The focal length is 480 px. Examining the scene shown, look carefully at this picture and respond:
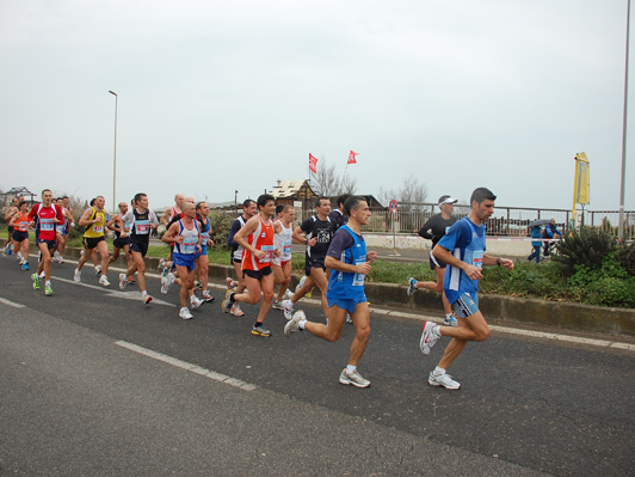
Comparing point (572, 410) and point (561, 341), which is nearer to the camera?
point (572, 410)

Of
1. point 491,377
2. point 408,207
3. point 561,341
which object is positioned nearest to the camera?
point 491,377

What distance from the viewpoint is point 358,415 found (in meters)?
3.86

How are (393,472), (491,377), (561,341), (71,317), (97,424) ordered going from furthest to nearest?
(71,317) > (561,341) > (491,377) > (97,424) > (393,472)

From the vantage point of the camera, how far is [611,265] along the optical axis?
7388 mm

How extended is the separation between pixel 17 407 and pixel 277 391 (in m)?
2.17

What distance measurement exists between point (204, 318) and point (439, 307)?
386 cm

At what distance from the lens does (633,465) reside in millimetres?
3105

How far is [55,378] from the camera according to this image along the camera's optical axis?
15.3 ft

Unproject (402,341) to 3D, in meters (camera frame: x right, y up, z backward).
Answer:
(1.08, -1.31, -6.15)

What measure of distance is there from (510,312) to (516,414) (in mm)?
3672

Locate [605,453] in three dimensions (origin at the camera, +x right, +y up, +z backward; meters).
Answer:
(1.93, -1.44, -3.26)

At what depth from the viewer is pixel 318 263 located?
700cm

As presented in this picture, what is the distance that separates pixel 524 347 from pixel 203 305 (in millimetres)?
5414

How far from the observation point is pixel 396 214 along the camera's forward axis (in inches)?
855

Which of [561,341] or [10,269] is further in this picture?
[10,269]

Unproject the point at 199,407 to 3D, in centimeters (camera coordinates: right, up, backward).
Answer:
(-98, -140, -401)

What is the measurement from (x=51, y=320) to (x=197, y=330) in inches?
93.0

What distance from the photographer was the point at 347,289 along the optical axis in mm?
4559

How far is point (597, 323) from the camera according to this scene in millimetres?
6541

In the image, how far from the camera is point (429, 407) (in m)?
4.03

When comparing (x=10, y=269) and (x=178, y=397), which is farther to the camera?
(x=10, y=269)

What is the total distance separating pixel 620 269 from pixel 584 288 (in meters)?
0.77
